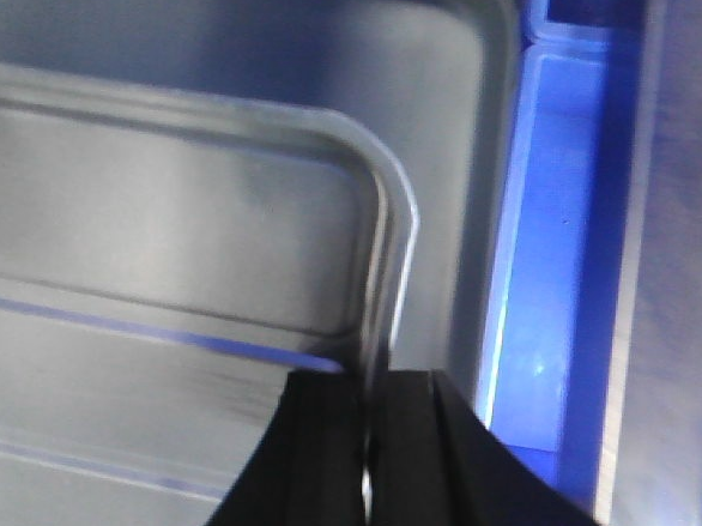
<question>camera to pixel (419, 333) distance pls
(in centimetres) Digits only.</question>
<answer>22.5</answer>
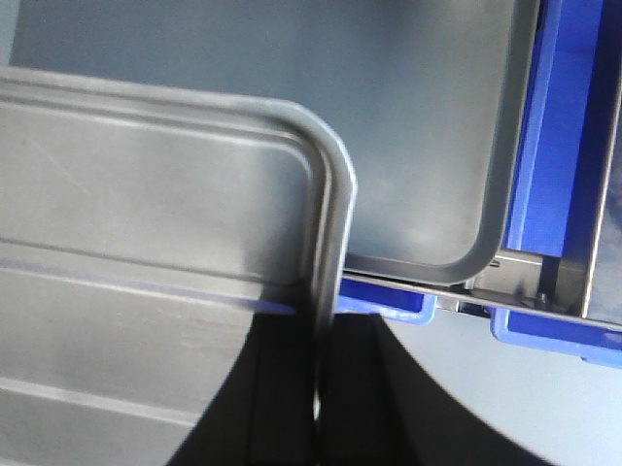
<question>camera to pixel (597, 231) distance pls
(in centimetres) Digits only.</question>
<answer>26.9</answer>
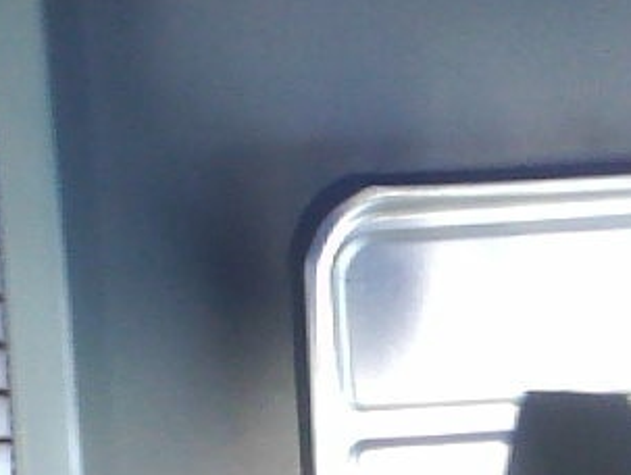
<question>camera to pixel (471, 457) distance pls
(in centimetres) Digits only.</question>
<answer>19.8</answer>
